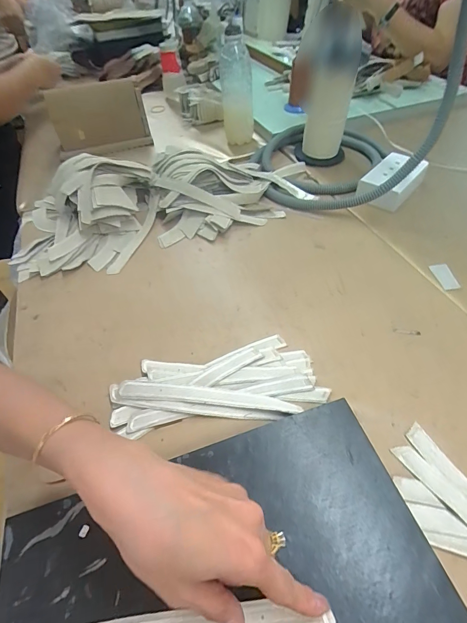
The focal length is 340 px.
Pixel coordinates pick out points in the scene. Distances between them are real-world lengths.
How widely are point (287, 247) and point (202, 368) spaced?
23.4cm

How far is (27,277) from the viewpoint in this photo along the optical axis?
507 millimetres

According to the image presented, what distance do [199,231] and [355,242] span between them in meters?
0.236

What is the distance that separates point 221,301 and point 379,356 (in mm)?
204

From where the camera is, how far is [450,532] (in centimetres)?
26.7

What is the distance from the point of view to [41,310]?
458 millimetres

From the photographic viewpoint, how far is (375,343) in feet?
1.297

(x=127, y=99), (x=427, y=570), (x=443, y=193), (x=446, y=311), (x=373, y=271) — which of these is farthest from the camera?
(x=127, y=99)

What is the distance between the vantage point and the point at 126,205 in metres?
0.535

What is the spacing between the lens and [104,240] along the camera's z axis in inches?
21.48

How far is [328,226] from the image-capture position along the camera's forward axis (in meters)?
0.523

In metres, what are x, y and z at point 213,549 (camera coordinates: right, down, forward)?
(-0.011, 0.133, 0.190)

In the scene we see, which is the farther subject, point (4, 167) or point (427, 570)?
point (4, 167)

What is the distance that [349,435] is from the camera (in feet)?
1.001

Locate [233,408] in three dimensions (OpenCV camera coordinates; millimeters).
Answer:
(0, 98, 346)

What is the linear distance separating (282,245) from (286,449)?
0.306m

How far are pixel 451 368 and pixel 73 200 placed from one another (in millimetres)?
554

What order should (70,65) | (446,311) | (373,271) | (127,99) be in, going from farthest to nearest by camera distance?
(70,65)
(127,99)
(373,271)
(446,311)

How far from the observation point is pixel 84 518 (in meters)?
0.273

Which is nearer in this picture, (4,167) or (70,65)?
(4,167)

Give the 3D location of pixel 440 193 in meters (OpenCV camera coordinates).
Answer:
(0.344, -0.195, 0.569)

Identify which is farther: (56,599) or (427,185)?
(427,185)

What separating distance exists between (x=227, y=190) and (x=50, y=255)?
0.975 feet
